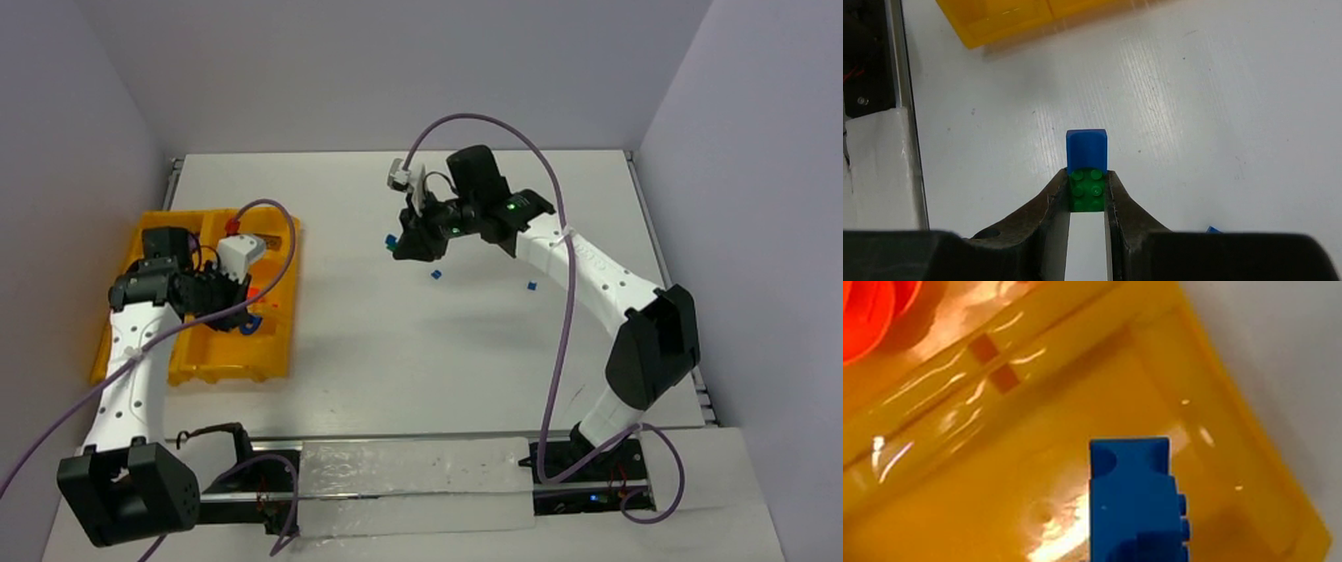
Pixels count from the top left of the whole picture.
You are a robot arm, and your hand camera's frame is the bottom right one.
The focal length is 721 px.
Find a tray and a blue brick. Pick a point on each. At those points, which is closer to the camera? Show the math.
Tray: pixel (1247, 517), depth: about 24.7 cm
Blue brick: pixel (1139, 504), depth: about 15.0 cm
Depths: 15.0 < 24.7
Closer: blue brick
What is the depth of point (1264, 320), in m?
0.269
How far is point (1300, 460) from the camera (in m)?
0.285
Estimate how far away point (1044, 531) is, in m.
0.286
